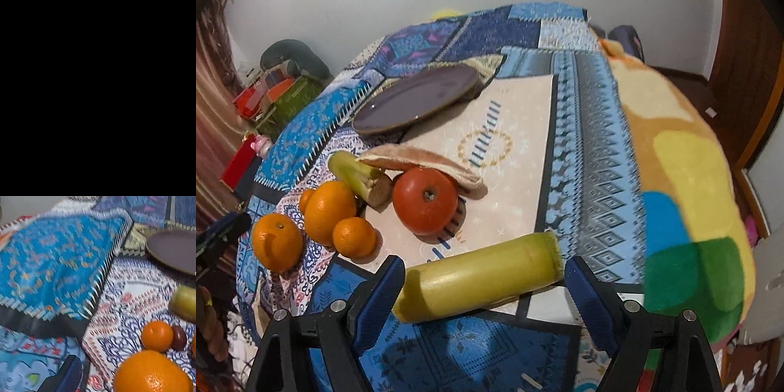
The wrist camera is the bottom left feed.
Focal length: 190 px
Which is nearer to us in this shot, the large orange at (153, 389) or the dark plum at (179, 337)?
large orange

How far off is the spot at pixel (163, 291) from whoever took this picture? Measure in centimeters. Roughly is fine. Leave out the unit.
25

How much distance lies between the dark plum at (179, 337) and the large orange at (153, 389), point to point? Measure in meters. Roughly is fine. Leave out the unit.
0.09

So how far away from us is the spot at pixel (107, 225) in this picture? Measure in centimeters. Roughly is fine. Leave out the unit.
37

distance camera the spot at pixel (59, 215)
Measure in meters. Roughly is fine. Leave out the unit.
0.42

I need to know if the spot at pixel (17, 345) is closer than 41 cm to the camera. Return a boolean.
True

